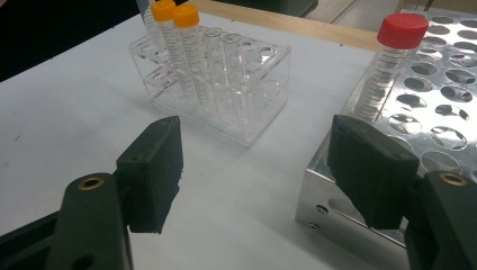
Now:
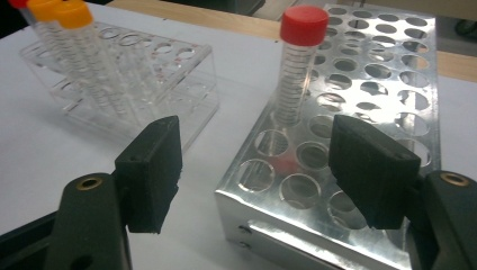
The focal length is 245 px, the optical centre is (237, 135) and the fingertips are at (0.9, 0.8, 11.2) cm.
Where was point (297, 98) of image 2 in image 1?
[382, 96]
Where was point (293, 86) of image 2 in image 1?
[380, 84]
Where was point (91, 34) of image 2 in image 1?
[196, 32]
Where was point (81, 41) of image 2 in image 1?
[187, 38]
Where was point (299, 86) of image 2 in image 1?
[386, 85]
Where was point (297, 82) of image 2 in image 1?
[385, 81]
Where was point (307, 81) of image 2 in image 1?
[393, 81]
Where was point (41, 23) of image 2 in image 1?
[157, 22]
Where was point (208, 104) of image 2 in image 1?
[278, 99]
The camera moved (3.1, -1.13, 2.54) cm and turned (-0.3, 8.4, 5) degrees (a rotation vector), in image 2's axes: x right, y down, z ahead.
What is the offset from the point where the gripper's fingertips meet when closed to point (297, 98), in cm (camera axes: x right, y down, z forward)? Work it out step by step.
Match in image 1: (382, 96)
Lens distortion: small
With the camera's turn undone = (382, 96) rotated by (0.3, -8.4, -5) degrees = (334, 87)
Disparity in x = 334 − 297 = 37 px
Pixels from centre = 334 − 237 = 97 px
Depth = (focal length × move right − pixels from centre × move ahead) / disparity = (245 × 3.1 − 97 × 2.54) / 37 = (759.5 − 246.38) / 37 = 513.12 / 37 = 13.9 cm
Right of the camera = (x − centre x) × depth / focal length = (297 − 237) × 13.9 / 245 = 3.4 cm
Down from the camera = (y − centre y) × depth / focal length = (98 − 135) × 13.9 / 245 = -2.1 cm
Offset = (right, down, depth) − fingertips = (3.4, -2.1, 13.9) − (0.9, 0.8, 11.2) = (2.5, -2.9, 2.7) cm
Would the fingertips close on that exact spot? no
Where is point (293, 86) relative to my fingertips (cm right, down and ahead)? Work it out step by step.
Match in image 1: (380, 84)
Lens distortion: small
With the camera's turn undone = (380, 84) rotated by (0.3, -8.4, -5) degrees = (331, 76)
Disparity in x = 331 − 293 = 38 px
Pixels from centre = 331 − 237 = 94 px
Depth = (focal length × move right − pixels from centre × move ahead) / disparity = (245 × 3.1 − 94 × 2.54) / 38 = (759.5 − 238.76) / 38 = 520.74 / 38 = 13.7 cm
Right of the camera = (x − centre x) × depth / focal length = (293 − 237) × 13.7 / 245 = 3.1 cm
Down from the camera = (y − centre y) × depth / focal length = (86 − 135) × 13.7 / 245 = -2.7 cm
Offset = (right, down, depth) − fingertips = (3.1, -2.7, 13.7) − (0.9, 0.8, 11.2) = (2.2, -3.5, 2.5) cm
Would the fingertips close on that exact spot? no
